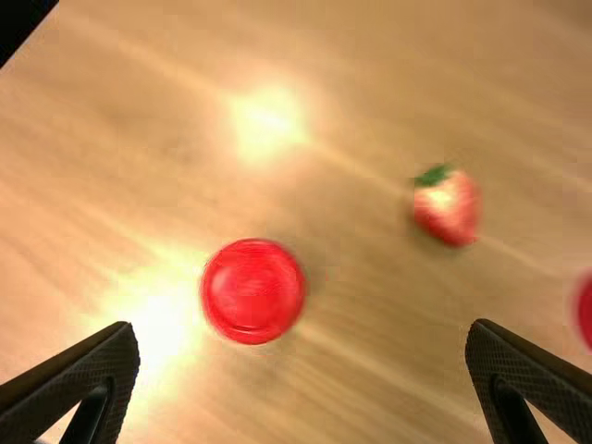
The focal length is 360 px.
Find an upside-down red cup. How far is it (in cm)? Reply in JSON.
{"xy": [252, 291], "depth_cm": 22.6}
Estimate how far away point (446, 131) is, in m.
0.39
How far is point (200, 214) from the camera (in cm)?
34.1
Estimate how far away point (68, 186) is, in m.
0.33
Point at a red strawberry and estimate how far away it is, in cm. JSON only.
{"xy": [446, 206], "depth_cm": 32.3}
